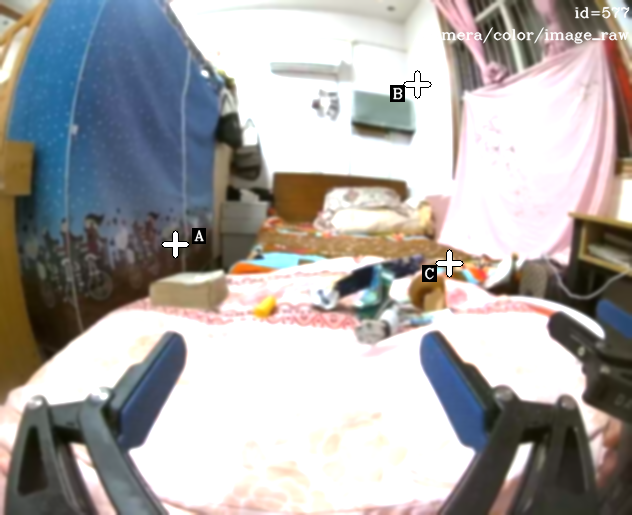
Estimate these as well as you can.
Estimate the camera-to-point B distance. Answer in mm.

2442

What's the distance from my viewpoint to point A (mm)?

1212

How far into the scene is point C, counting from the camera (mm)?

1251

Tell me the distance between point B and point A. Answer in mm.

2873

